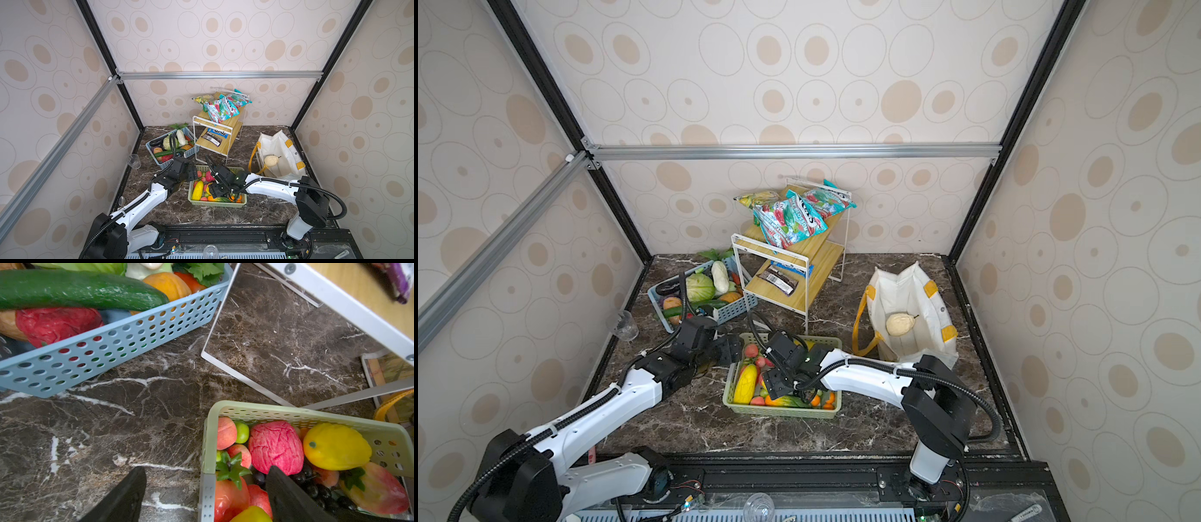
<question>From the tips of the fingers, how far forward along the approach axis is the cucumber at (78, 289), in centimeters?</question>
<answer>9.9</answer>
<question>Would you say the end effector should go up or down, in its camera view, to point directly at the cucumber at (78, 289)?</question>
<answer>up</answer>
<question>Test item: indicate whether the cucumber at (78, 289) is located left or right of the gripper.</question>
<answer>left</answer>
